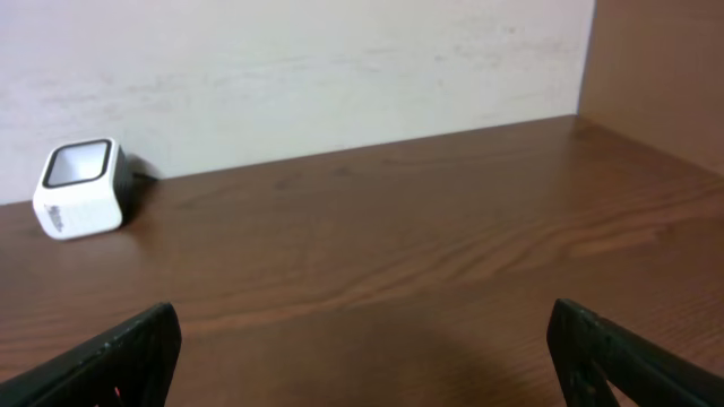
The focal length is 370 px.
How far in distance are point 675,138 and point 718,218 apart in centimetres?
17.9

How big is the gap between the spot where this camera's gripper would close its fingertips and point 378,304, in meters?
0.235

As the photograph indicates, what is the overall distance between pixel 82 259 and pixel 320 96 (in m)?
0.382

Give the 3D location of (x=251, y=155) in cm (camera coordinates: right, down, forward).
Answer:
(-17.5, -7.6, 60.1)

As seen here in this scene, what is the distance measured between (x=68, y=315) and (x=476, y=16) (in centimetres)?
64.5

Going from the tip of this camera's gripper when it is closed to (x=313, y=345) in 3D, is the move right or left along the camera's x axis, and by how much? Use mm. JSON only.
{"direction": "left", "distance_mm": 35}

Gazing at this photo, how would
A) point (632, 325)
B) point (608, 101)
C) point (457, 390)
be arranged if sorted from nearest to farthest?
point (457, 390)
point (632, 325)
point (608, 101)

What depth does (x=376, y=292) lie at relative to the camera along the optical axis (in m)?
0.336

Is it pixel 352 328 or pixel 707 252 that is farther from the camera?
pixel 707 252

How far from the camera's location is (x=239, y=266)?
387 mm

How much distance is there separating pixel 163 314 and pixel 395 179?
0.449m

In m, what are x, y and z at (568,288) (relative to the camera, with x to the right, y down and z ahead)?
(0.183, 0.076, 0.318)

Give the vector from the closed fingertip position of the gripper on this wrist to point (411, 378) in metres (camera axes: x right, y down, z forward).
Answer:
(0.038, 0.091, 0.165)

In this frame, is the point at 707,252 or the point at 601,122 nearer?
the point at 707,252

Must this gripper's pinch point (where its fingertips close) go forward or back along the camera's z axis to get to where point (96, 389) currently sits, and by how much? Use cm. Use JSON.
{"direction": "back", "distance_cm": 3.0}

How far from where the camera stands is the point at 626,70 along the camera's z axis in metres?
0.570

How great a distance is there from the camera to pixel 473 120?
0.649 m

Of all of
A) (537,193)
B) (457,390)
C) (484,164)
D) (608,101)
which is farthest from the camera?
(608,101)

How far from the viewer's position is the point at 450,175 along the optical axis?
1.686 ft

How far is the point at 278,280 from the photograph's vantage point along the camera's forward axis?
1.181ft

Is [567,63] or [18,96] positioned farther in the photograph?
[567,63]

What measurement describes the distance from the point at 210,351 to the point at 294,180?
11.62 inches

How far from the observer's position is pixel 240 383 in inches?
10.55

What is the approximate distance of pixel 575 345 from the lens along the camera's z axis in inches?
3.26

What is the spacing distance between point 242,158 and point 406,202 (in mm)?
294

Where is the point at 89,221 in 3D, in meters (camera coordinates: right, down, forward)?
(-0.334, 0.024, 0.452)

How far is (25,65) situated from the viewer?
18.90 inches
